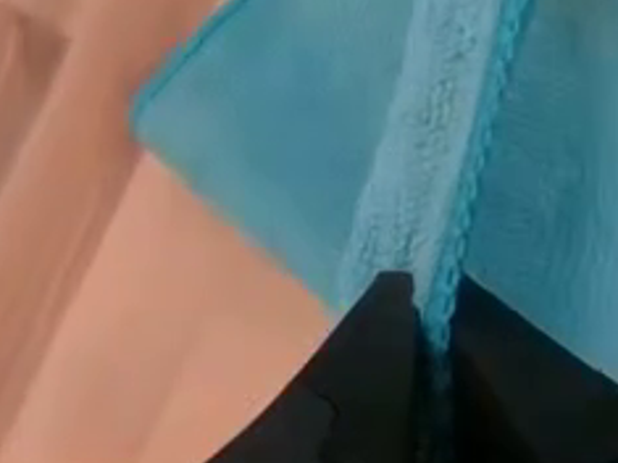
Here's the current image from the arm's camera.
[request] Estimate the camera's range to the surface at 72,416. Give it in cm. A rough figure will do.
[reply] Roughly 26 centimetres
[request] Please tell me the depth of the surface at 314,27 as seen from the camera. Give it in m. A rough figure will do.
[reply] Roughly 0.22 metres
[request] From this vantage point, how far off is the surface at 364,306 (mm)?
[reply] Roughly 95 millimetres
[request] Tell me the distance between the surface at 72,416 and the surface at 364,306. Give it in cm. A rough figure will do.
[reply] Roughly 18 centimetres
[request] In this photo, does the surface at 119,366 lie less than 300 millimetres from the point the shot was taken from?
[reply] Yes
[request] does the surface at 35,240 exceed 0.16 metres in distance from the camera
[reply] Yes
